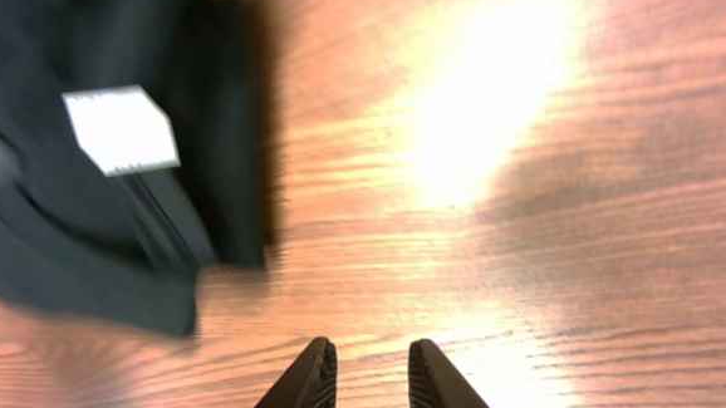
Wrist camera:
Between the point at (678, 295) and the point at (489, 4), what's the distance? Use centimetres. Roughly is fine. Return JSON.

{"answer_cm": 20}

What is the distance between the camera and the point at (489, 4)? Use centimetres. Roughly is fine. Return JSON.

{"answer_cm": 24}

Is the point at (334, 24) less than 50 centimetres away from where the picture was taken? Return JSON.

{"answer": true}

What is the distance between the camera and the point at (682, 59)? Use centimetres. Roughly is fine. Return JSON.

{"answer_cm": 21}

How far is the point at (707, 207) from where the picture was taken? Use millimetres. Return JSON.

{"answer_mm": 220}

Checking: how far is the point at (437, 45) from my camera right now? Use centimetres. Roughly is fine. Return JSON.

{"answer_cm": 26}

